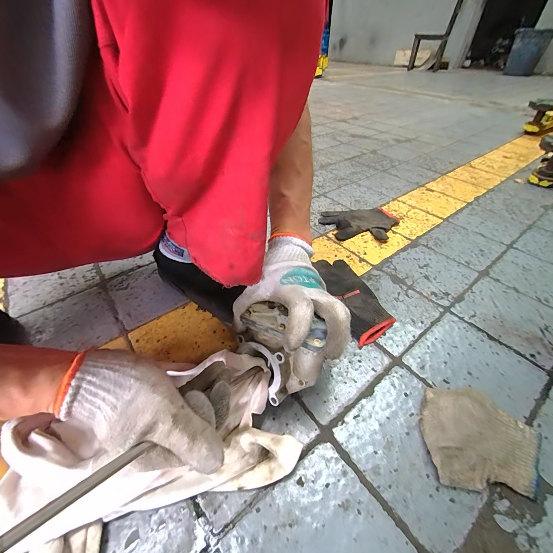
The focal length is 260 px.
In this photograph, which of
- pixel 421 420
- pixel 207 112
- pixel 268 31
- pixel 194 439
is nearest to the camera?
pixel 268 31

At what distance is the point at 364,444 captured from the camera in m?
0.316

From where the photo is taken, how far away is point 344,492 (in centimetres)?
28.2

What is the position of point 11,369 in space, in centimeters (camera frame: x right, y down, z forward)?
(-20.4, 7.2, 20.2)

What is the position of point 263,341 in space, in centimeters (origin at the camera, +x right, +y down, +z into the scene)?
(-1.6, 7.9, 31.9)

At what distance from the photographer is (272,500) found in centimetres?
27.6

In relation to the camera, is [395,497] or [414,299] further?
[414,299]

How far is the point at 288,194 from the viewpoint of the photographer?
0.377 metres

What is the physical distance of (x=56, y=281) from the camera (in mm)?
518

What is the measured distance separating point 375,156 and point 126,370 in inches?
44.21

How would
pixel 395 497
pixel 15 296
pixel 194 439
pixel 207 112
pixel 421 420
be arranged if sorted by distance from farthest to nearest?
pixel 15 296 > pixel 421 420 > pixel 395 497 > pixel 194 439 > pixel 207 112

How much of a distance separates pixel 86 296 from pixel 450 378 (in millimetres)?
626

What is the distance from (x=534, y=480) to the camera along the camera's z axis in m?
0.287

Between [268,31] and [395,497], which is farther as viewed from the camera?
[395,497]

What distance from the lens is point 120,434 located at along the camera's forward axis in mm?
196

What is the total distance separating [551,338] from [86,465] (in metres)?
0.668

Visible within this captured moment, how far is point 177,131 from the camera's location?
19.1cm

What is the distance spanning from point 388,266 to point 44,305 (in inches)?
26.40

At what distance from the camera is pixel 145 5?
13.7 cm

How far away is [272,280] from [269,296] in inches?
0.84

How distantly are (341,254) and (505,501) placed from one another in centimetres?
43.3

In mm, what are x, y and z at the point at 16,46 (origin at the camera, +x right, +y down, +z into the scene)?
(-139, -123, 140)

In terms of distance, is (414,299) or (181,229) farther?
(414,299)
